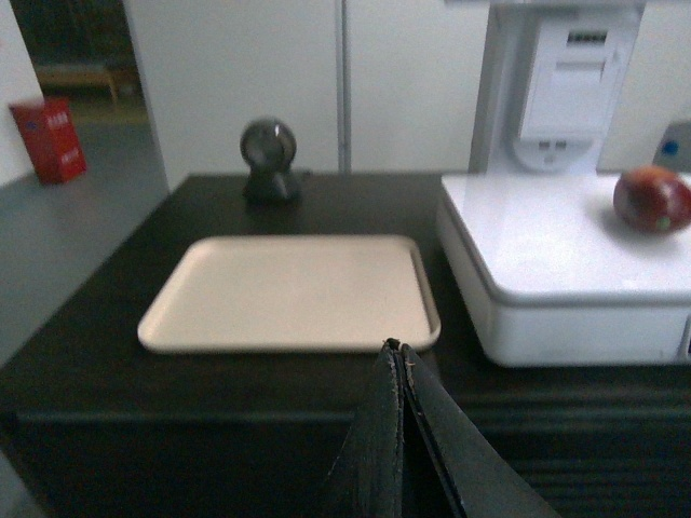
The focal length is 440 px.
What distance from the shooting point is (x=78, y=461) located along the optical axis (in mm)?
391

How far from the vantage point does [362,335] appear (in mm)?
436

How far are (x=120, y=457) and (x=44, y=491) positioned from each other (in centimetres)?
9.9

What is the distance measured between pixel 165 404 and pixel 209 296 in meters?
0.152

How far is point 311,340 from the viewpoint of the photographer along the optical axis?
0.431 meters

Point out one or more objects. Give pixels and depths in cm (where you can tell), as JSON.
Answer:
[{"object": "scale", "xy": [540, 249]}, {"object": "mango", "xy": [650, 200], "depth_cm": 40.3}]

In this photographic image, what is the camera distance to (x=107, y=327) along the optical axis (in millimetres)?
458

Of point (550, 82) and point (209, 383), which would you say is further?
point (550, 82)

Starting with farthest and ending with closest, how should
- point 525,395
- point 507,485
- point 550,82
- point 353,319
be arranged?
point 550,82
point 353,319
point 525,395
point 507,485

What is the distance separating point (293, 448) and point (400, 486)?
33.9cm

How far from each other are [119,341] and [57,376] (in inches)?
2.32

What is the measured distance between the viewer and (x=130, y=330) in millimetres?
454

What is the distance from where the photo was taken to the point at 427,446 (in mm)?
70

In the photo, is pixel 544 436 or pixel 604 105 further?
pixel 604 105

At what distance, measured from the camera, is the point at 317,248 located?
59.2cm

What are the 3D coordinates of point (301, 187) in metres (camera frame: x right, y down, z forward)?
(-0.098, -0.151, 0.804)

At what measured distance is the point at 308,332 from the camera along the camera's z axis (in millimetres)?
442

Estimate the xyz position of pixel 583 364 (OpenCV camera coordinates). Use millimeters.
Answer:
(207, 86, 392)
